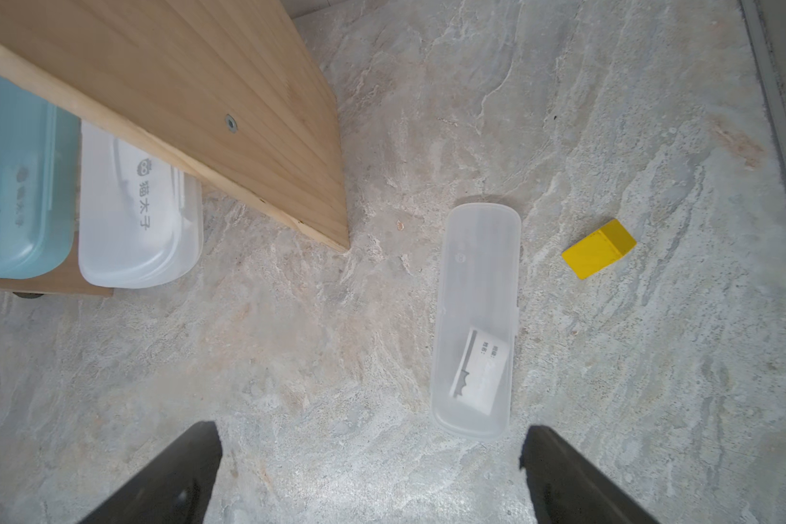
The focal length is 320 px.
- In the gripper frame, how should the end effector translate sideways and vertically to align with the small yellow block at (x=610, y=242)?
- Move the gripper 21.5 centimetres to the right and 3.1 centimetres down.
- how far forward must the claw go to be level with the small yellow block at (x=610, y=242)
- That'd be 20.2 centimetres.
